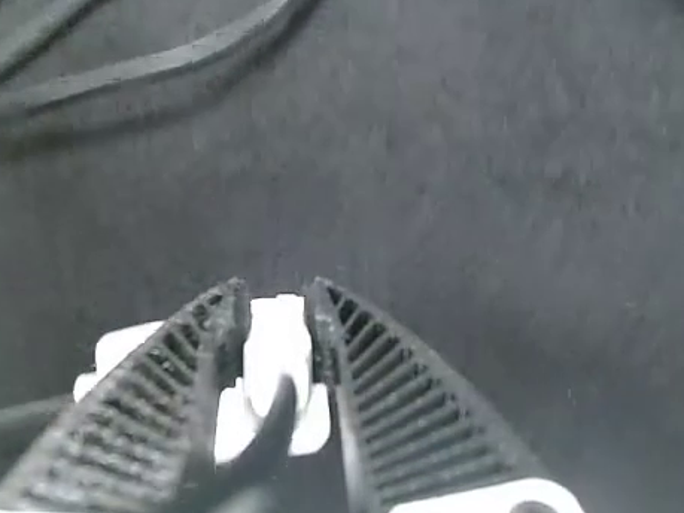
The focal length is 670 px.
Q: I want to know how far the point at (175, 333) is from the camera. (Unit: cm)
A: Roughly 11.2 centimeters.
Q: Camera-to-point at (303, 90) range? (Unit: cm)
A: Roughly 17.4 centimeters.
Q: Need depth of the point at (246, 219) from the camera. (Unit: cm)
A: Roughly 17.0 centimeters.
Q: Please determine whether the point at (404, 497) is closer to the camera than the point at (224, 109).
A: Yes.
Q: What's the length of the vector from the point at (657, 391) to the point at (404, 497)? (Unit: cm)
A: Roughly 10.0 centimeters.
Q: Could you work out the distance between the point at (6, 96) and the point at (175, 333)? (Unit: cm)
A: Roughly 10.6 centimeters.
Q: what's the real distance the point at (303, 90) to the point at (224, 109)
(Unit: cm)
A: Roughly 2.1 centimeters.
